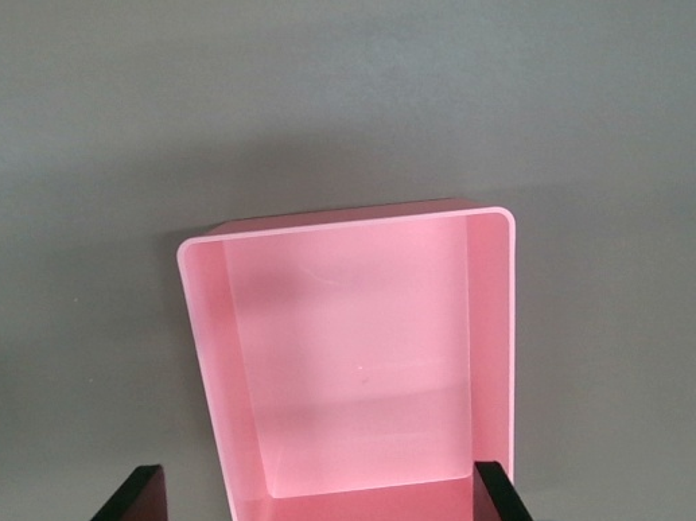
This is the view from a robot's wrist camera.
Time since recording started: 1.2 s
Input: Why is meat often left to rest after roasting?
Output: Resting helps the meat hold on to its juices when it is cut.
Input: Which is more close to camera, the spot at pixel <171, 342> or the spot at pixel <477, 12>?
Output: The spot at pixel <477, 12>
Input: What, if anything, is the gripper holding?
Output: The gripper doesn't appear to be holding anything, as its jaws are open.
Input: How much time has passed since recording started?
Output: 1.2 seconds
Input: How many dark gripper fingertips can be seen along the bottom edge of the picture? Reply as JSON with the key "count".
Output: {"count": 2}
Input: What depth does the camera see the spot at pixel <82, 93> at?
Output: 0.432m
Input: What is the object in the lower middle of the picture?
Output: An empty pink bin
